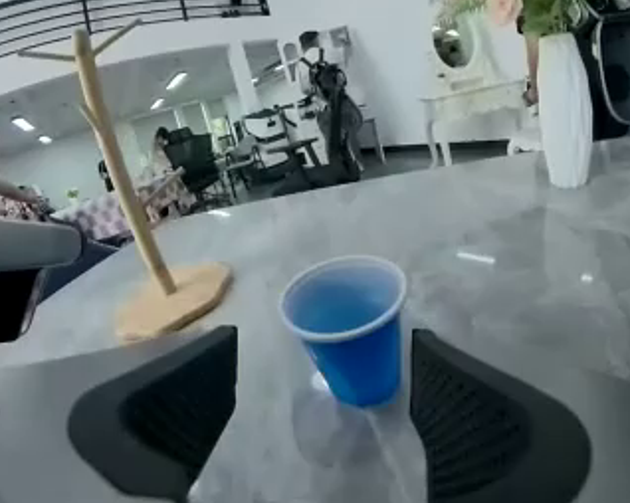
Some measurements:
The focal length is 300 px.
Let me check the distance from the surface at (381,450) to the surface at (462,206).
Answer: My estimate is 0.339 m.
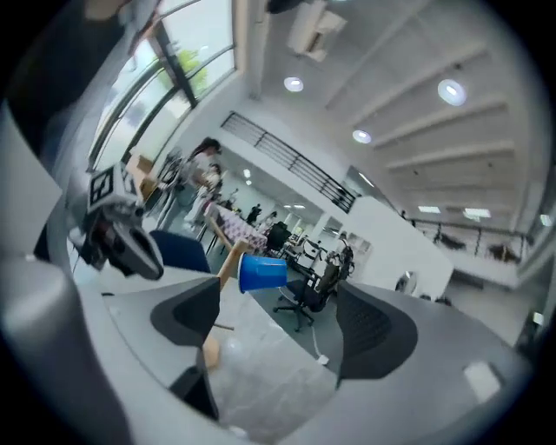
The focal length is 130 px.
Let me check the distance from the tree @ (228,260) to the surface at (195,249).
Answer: My estimate is 0.530 m.
